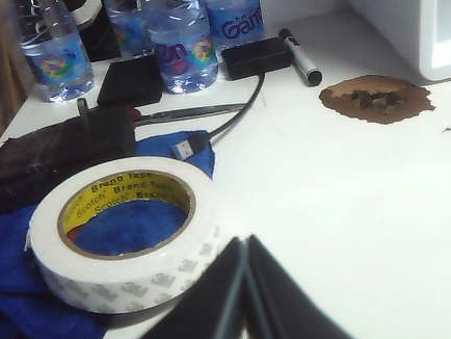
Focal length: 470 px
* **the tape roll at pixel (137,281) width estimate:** 11.0 cm
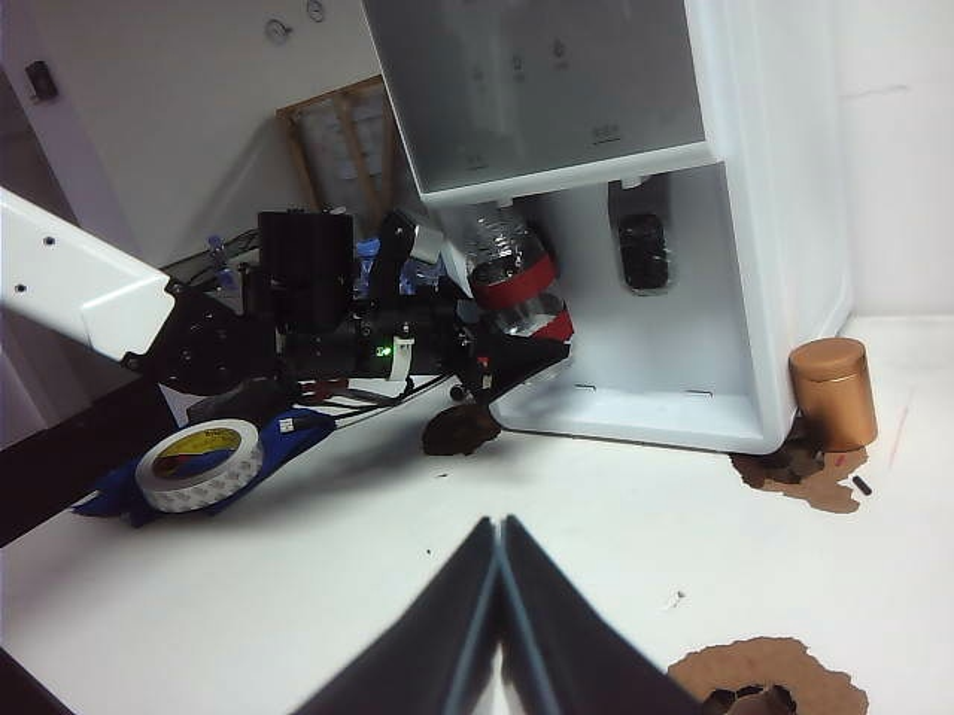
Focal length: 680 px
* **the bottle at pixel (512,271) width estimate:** 6.4 cm
